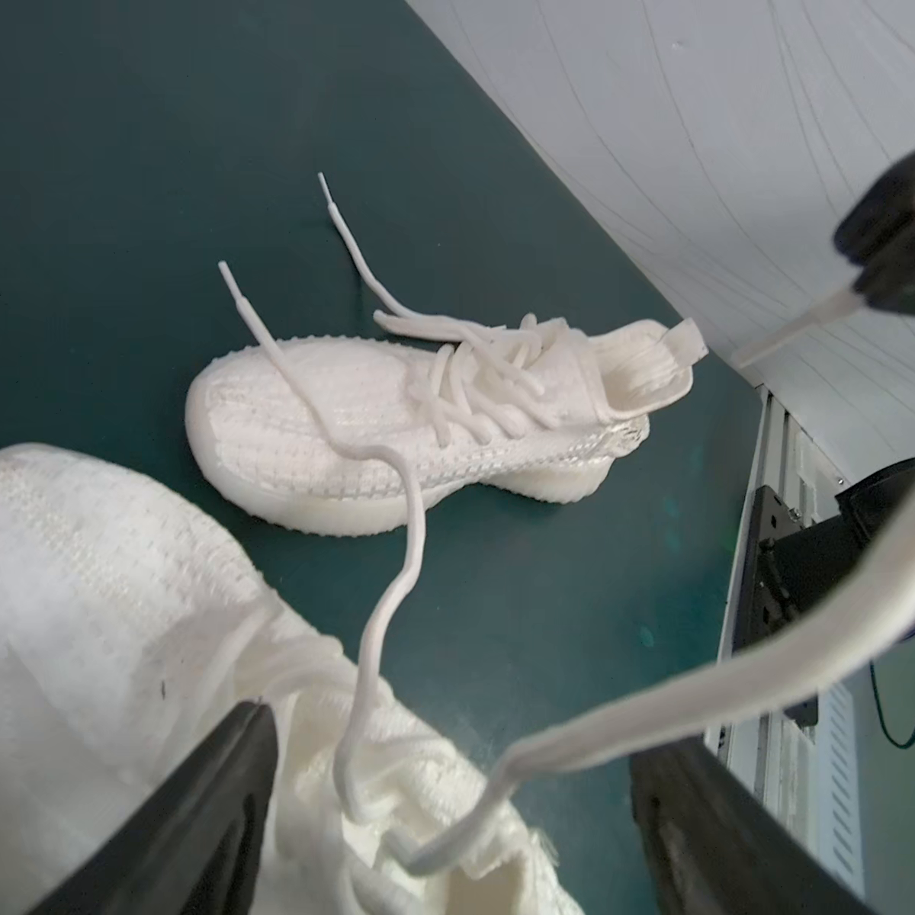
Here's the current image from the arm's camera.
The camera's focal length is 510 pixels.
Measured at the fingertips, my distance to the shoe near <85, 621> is 9.8 centimetres.
